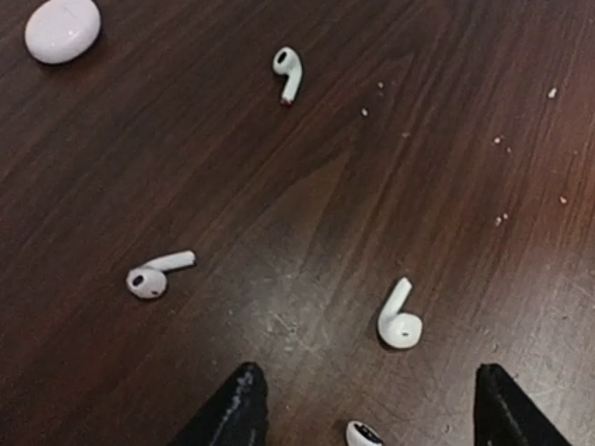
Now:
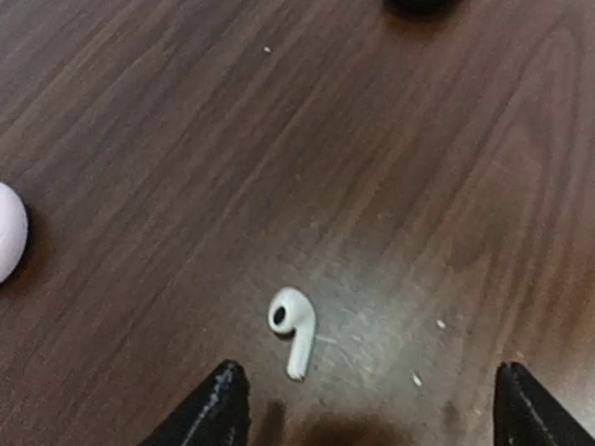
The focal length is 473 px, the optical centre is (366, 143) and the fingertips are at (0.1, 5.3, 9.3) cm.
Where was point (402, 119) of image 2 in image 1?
out of view
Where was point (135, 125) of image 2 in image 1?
out of view
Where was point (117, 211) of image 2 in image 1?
[168, 19]
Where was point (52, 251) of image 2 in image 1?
[116, 42]
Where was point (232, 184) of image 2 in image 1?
[249, 7]
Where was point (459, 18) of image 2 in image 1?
out of view
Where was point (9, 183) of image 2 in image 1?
out of view
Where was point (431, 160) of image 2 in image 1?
[378, 6]
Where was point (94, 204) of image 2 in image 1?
[151, 17]
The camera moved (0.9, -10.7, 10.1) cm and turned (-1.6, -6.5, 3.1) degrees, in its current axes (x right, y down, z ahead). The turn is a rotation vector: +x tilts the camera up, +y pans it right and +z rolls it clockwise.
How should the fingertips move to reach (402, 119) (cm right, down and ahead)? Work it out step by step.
Same point in image 1: out of view, so can't triangulate
Depth ≈ 20.6 cm
Right of the camera = (x - centre x) * depth / focal length = (402 - 366) * 20.6 / 473 = 1.6 cm
Down from the camera = (y - centre y) * depth / focal length = (119 - 143) * 20.6 / 473 = -1.0 cm
Offset = (right, down, depth) - fingertips = (1.6, -1.0, 20.6) - (0.1, 5.3, 9.3) = (1.5, -6.3, 11.3) cm
Between the fingers? no
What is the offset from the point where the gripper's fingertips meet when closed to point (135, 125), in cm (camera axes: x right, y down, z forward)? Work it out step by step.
Same point in image 1: out of view, so can't triangulate
Depth ≈ 20.1 cm
Right of the camera ≈ -10.7 cm
Down from the camera ≈ -0.8 cm
Offset = (right, down, depth) - fingertips = (-10.7, -0.8, 20.1) - (0.1, 5.3, 9.3) = (-10.8, -6.1, 10.8) cm
Between the fingers? no
